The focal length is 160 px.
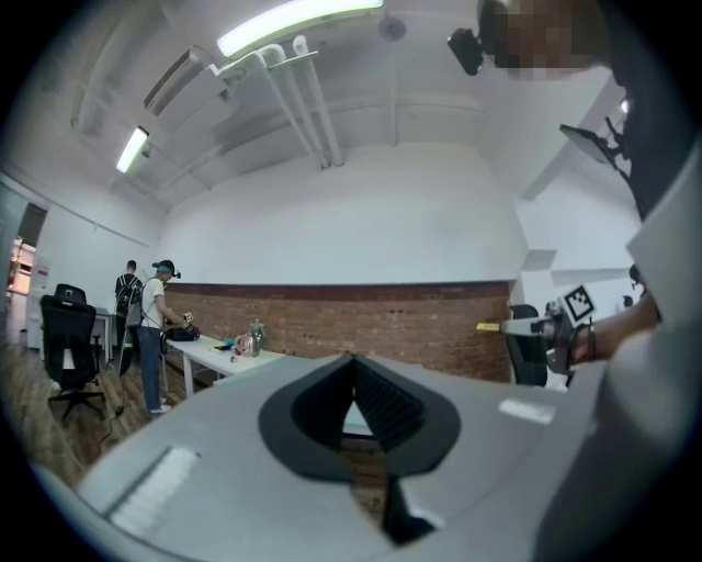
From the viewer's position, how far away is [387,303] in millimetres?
1368

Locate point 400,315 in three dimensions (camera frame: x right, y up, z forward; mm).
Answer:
(407, -326, 1326)

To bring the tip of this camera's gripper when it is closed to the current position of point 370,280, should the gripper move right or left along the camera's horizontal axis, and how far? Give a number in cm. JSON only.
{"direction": "right", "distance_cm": 13.8}

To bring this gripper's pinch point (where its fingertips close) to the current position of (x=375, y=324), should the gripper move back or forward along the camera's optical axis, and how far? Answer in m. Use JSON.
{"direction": "forward", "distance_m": 1.236}

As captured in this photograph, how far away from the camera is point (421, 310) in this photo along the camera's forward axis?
1.305 meters

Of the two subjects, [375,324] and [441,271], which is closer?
[441,271]

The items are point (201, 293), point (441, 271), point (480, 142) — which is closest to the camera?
point (441, 271)

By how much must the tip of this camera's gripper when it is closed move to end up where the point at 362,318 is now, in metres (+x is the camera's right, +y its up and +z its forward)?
(0.084, -0.307, 1.266)

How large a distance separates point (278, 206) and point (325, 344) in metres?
1.495

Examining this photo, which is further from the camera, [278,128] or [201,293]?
[201,293]

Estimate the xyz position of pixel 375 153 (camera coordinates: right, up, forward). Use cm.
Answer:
(26.9, 137.6, 160.9)

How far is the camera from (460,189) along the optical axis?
1336mm

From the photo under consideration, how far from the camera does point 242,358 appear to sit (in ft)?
3.679

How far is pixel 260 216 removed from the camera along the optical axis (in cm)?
168.7

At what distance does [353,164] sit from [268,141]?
1.105m

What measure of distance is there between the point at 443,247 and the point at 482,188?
2.789 ft

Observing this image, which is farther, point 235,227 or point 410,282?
point 235,227

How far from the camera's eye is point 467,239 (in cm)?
122.2

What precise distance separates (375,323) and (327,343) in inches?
17.76

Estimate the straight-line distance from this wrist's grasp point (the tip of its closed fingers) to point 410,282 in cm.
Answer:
121.3

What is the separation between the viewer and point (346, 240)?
4.638 feet

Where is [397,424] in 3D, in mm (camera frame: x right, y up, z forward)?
(21, -69, 61)

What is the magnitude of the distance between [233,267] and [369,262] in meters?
1.462

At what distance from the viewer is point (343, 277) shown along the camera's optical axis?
1.343 m

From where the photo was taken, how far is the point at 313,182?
1654 millimetres

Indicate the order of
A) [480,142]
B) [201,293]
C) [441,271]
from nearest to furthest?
[441,271]
[480,142]
[201,293]

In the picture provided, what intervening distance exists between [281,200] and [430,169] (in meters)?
1.620
